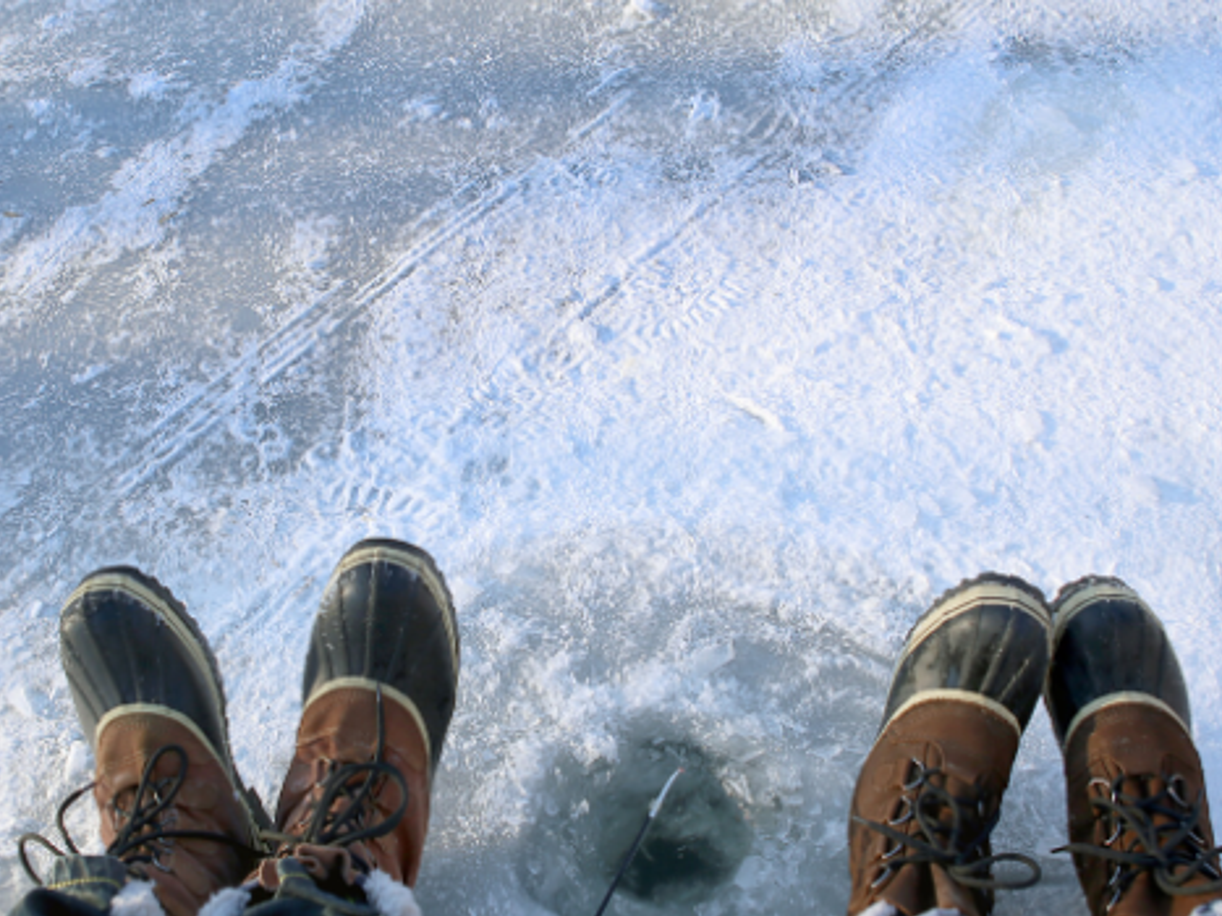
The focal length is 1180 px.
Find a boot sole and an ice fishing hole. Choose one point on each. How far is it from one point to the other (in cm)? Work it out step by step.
Boot sole: at (184, 637), depth ≈ 88.9 cm
Ice fishing hole: at (613, 820), depth ≈ 86.9 cm
Difference across the image ≈ 35.0 cm
Depth difference = 88.9 - 86.9 = 2.0 cm
Total distance = sqrt(difference across the image^2 + depth difference^2) = sqrt(35.0^2 + 2.0^2) = 35.1 cm
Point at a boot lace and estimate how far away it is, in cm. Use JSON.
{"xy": [134, 823], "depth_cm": 77.6}
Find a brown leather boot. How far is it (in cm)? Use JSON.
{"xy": [155, 741], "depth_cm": 82.4}
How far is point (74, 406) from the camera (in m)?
1.09
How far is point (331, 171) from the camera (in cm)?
123.0
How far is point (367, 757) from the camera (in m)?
0.81
